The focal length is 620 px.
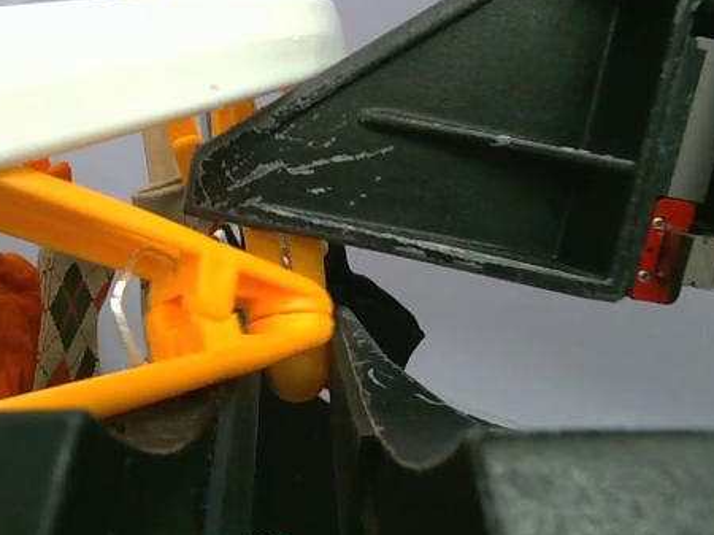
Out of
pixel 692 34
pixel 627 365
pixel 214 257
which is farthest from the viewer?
pixel 627 365

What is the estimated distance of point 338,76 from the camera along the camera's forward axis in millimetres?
111

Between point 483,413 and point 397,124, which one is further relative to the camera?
point 397,124

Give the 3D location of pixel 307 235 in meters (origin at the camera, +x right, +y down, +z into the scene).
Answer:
(-0.010, -0.006, 0.117)

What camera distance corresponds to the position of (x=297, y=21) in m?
0.103

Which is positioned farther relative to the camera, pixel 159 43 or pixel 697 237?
pixel 697 237

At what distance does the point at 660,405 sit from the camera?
66.2 cm

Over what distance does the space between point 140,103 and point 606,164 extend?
7.9cm

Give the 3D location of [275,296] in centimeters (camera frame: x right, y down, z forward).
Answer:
(-1.4, 0.5, 10.6)

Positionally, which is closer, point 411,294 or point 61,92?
point 61,92

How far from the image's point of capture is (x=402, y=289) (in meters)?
0.759

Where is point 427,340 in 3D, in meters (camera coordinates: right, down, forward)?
(0.085, 0.088, 0.768)

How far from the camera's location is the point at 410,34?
0.359ft

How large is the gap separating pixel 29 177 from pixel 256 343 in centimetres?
4.1

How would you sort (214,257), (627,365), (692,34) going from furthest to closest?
(627,365) → (692,34) → (214,257)

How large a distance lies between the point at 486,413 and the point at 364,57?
0.065m

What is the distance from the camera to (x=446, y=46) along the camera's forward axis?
112 millimetres

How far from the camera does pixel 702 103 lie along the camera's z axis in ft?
0.365

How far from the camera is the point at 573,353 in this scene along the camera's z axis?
2.256 feet

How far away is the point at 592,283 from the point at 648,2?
0.164 ft

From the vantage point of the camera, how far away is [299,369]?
4.74 inches

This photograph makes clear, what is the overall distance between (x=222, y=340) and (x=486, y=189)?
2.30 inches

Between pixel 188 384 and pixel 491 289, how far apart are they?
25.24 inches
